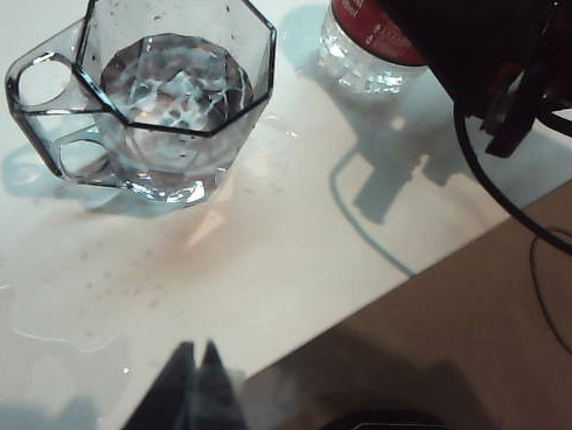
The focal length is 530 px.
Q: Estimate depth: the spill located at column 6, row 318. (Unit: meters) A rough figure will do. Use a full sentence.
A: The z-distance from the camera to the spill located at column 6, row 318 is 0.25m.
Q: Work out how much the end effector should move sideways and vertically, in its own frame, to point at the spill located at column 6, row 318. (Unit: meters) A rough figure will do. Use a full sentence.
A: The in-plane displacement from the gripper axis to the spill located at column 6, row 318 amounts to 0.11m to the left and 0.11m down.
